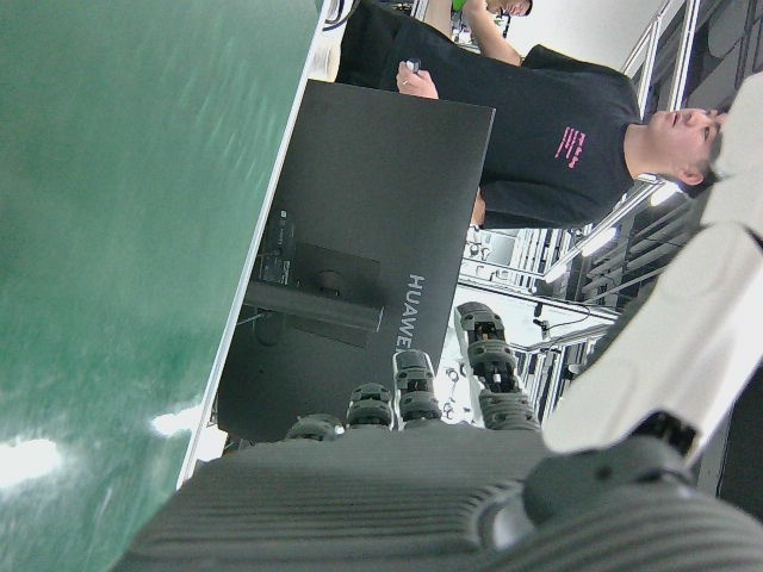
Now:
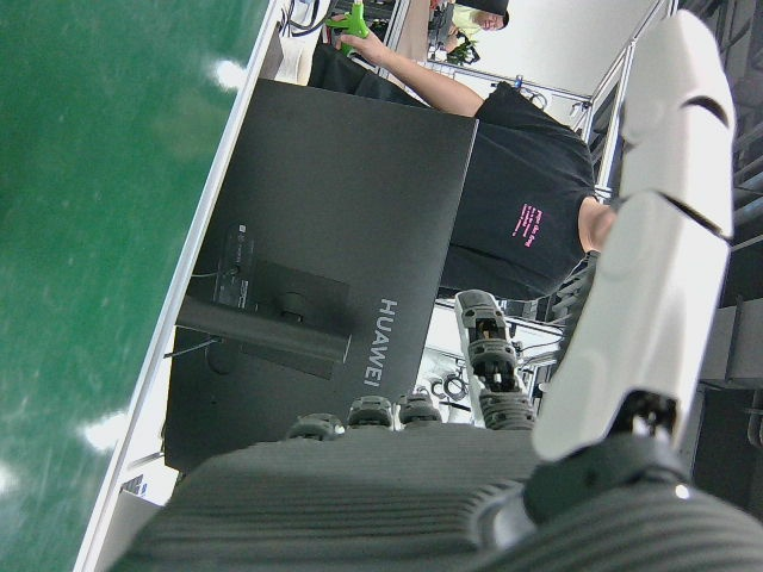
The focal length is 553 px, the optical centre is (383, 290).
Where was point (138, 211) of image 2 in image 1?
[228, 199]
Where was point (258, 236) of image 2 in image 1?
[297, 221]
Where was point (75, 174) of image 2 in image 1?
[193, 173]
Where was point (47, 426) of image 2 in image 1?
[171, 356]
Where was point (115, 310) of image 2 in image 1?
[212, 274]
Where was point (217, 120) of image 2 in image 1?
[279, 126]
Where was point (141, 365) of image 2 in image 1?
[226, 318]
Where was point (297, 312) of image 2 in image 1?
[334, 288]
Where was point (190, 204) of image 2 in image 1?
[260, 192]
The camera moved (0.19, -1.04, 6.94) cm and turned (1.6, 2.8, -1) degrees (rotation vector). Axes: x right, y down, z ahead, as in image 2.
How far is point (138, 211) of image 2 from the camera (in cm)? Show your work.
Same point in image 1: (228, 199)
Lens distortion: small
With the camera's turn undone = (228, 199) rotated by (-1.6, -2.8, 1) degrees = (201, 211)
Parallax in x = 201 - 138 = 63 px
Pixels from centre = 201 - 383 = -182 px
Depth = (focal length * move right - pixels from centre * move ahead) / parallax = (553 * 0.19 - (-182) * 6.94) / 63 = (105.07 - (-1263.08)) / 63 = 1368.15 / 63 = 21.7 cm
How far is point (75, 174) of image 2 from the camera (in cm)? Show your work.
Same point in image 1: (193, 173)
Lens distortion: small
With the camera's turn undone = (193, 173) rotated by (-1.6, -2.8, 1) degrees = (165, 184)
Parallax in x = 165 - 75 = 90 px
Pixels from centre = 165 - 383 = -218 px
Depth = (focal length * move right - pixels from centre * move ahead) / parallax = (553 * 0.19 - (-218) * 6.94) / 90 = (105.07 - (-1512.92)) / 90 = 1617.99 / 90 = 18.0 cm
